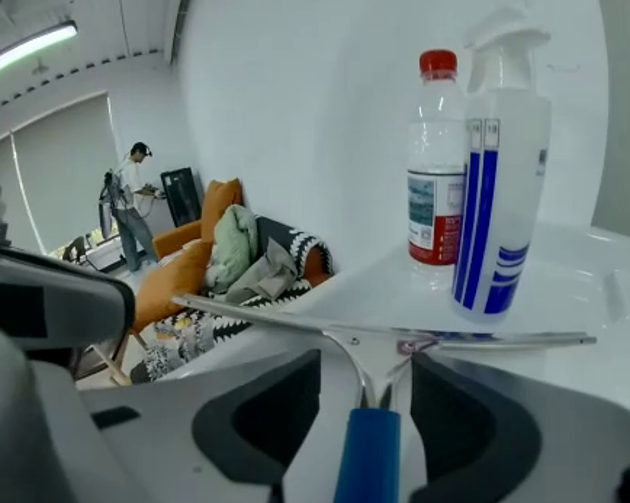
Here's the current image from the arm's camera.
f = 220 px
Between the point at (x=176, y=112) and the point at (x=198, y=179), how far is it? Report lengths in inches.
43.6 in

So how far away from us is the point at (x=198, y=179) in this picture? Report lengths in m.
2.919 m

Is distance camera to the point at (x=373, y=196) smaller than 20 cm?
Nope

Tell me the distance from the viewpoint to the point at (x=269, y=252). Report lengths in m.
0.839 m

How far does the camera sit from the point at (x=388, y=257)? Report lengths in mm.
259 mm

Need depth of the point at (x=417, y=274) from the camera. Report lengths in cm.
22.2 cm

